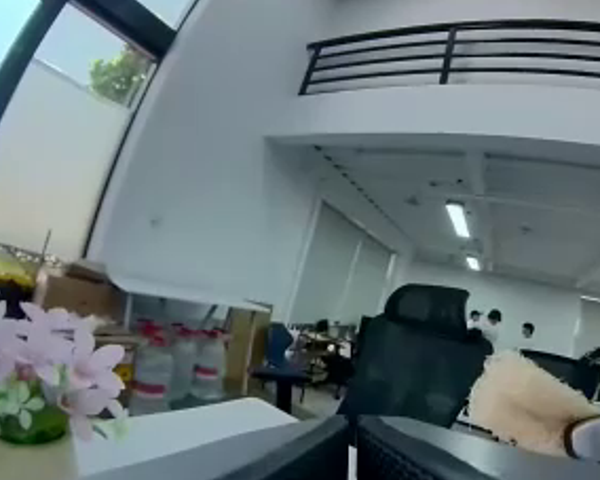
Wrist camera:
Q1. i need the depth for point [85, 282]
In cm, please. Tell me briefly.
A1. I'd say 179cm.

Q2. What's the camera depth reading for point [81, 119] in cm? Tell me briefly.
A2. Its depth is about 212cm.

Q3. Find the distance between point [151, 26] and the camera. In cm, please. Tell me briefly.
A3. Roughly 231cm from the viewpoint.

Q4. Check which of point [189, 390] and point [330, 127] is farther from the camera. Tell me briefly.
A4. My answer is point [330, 127].

